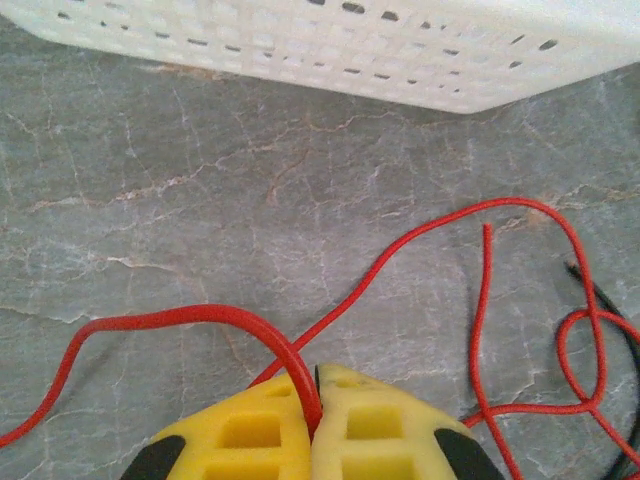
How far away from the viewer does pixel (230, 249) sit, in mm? Pixel (230, 249) sits about 153 millimetres away.
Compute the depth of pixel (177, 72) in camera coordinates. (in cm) Maybe 16.1 centimetres.
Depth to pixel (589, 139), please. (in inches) About 7.7 inches.
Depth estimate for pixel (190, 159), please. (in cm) Close to 15.6 centimetres.
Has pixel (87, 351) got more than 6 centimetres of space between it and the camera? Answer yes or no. Yes.
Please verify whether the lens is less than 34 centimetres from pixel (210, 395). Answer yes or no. Yes.
